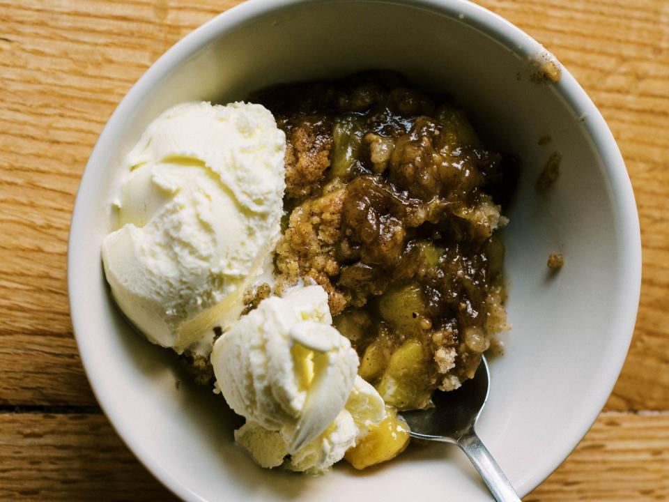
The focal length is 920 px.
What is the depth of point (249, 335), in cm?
25.3
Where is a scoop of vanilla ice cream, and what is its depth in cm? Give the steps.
Location: (194, 217)
Edges: (150, 339), (238, 102)
Size in pixels = √((238 - 150)² + (339 - 102)²) = 253 px
True size ≈ 7.1 cm
Depth = focal length × true size / size in pixels = 920 × 7.1 / 253 = 25.8 cm
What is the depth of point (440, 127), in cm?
28.6
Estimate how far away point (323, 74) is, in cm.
29.0
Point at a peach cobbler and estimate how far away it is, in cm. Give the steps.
Location: (394, 228)
Edges: (343, 80), (449, 390)
Size in pixels = √((449 - 343)² + (390 - 80)²) = 328 px
True size ≈ 10.1 cm
Depth = focal length × true size / size in pixels = 920 × 10.1 / 328 = 28.3 cm
